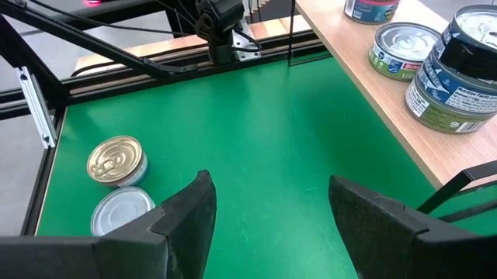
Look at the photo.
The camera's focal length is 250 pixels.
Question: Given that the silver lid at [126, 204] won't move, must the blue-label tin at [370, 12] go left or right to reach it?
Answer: Left.

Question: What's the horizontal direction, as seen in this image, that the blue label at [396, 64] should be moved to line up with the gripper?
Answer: Left.

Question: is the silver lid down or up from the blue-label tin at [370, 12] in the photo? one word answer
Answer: Down.

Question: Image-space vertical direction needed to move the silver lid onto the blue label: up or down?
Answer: Up.

